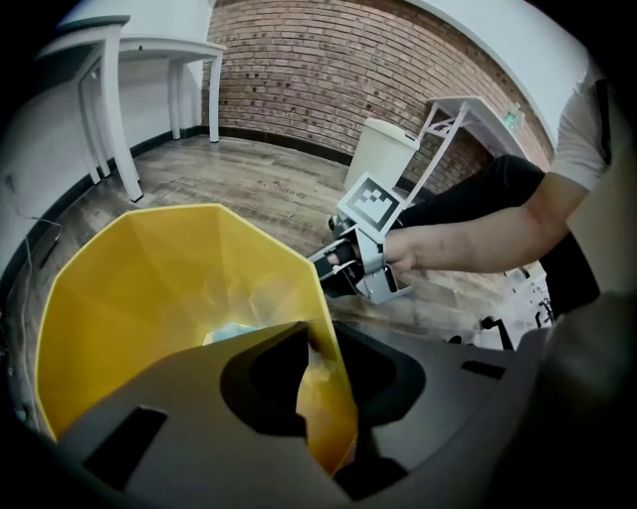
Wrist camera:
Could you estimate how far point <356, 301> is from the camera?
A) 1.824 meters
B) 0.409 meters
C) 1.108 meters
D) 0.673 meters
B)
Where along the depth axis is point <390, 117>, counting from the camera?
A) 3.190 meters
B) 1.621 meters
C) 0.824 meters
C)
For this image, is the camera closer to point <231, 295> or not, when compared with point <277, 225>?
A) Yes
B) No
A)
Find the distance between point <298, 200> and the camera.
A) 6.231 meters
B) 2.924 meters
C) 0.644 meters
D) 1.372 meters
C)
how far apart point <277, 225> and point <356, 301>
A) 0.683 meters
B) 1.284 meters
C) 0.364 meters
D) 2.411 meters
C)
I'd like to know which is nearer the camera: point <354, 191> or point <397, 272>.
A) point <354, 191>
B) point <397, 272>
A)
need distance point <354, 191> to point <397, 272>
A) 0.069 meters
B) 0.126 meters
C) 0.038 meters
D) 0.021 meters
B)
